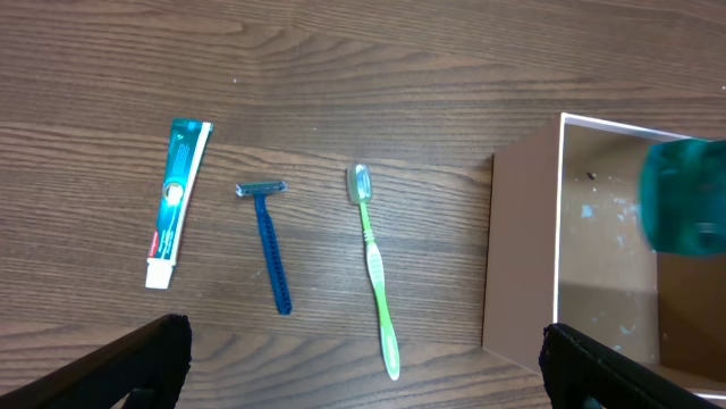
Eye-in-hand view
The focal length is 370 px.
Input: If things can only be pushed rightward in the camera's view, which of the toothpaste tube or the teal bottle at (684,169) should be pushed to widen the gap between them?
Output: the teal bottle
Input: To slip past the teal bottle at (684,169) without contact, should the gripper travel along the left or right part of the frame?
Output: left
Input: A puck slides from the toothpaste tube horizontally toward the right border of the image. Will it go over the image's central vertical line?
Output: yes
